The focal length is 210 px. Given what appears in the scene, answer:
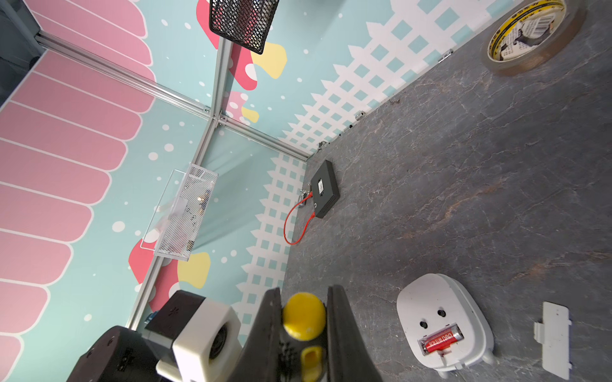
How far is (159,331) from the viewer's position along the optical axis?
0.13 metres

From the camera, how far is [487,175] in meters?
0.30

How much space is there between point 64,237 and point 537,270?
97.6 centimetres

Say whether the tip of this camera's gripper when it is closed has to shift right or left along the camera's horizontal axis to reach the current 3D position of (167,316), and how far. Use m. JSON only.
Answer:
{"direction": "left", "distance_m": 0.085}

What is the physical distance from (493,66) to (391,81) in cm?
26.8

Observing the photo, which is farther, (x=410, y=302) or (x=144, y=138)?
(x=144, y=138)

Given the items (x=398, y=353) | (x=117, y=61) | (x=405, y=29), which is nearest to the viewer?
(x=398, y=353)

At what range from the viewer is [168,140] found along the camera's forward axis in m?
0.76

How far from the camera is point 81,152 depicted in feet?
2.10

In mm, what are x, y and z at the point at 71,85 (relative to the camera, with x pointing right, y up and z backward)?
(-714, 287, -661)

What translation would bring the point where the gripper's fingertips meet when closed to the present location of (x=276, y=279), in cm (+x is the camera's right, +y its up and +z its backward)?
(-9.7, -29.1, -72.8)

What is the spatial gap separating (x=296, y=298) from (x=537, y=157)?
0.34 meters

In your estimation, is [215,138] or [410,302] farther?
[215,138]

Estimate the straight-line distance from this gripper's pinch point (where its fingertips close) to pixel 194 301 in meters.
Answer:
0.09

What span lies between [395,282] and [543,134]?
27.7 cm

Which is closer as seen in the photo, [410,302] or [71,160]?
[410,302]

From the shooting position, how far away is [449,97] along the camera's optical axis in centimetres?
39.1

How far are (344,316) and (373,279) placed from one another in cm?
40.1

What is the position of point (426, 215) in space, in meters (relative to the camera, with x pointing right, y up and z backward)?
(0.212, -0.049, -0.361)

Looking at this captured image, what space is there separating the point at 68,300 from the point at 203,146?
539mm

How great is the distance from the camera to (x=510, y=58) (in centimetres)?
30.6

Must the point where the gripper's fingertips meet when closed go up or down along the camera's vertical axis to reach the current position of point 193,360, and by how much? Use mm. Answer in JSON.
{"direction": "down", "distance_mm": 50}

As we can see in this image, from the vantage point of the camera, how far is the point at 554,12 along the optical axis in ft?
0.91

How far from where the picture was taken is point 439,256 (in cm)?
32.2

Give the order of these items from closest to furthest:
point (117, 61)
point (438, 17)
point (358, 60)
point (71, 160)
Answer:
point (438, 17) → point (358, 60) → point (71, 160) → point (117, 61)

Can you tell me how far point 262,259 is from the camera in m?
0.82

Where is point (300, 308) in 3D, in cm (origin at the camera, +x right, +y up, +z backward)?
(0.0, -3.9, -7.2)
